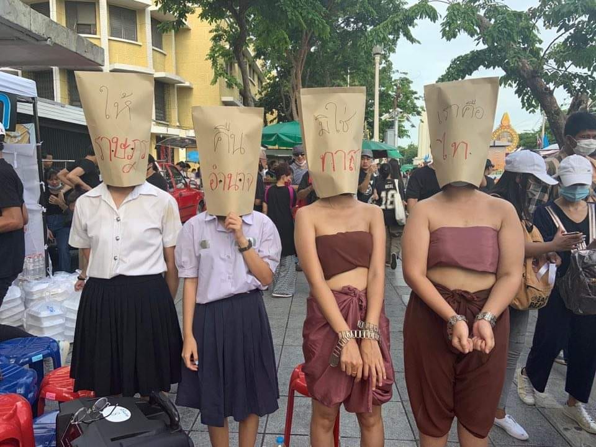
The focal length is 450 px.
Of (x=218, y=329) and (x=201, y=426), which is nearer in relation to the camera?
(x=218, y=329)

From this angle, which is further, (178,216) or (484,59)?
(484,59)

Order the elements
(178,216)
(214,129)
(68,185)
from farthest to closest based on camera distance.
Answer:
(68,185), (178,216), (214,129)

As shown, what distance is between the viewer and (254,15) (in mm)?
10484

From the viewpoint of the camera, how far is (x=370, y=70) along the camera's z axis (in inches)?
809

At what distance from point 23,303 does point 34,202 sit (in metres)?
1.27

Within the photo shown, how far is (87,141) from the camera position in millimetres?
14305

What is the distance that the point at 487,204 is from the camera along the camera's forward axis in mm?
2008

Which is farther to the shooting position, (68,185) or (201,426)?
(68,185)

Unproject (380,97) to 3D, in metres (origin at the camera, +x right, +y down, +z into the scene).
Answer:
(4.99, -7.61, 27.38)

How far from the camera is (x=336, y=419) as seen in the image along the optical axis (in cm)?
230

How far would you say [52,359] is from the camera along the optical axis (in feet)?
9.91

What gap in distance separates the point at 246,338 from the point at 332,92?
47.0 inches

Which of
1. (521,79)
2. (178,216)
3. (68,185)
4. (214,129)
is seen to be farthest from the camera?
(521,79)

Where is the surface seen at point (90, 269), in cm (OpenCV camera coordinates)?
(-106, 23, 233)

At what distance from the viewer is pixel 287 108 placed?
20.0 meters

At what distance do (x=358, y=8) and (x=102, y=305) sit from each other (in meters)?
14.3

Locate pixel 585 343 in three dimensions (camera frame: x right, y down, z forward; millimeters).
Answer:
(1737, 727, 2750)

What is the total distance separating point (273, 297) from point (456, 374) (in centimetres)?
391

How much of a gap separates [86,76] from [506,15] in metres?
7.01

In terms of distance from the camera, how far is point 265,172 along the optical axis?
45.7ft

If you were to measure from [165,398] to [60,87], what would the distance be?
2102cm

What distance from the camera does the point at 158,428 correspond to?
198 cm
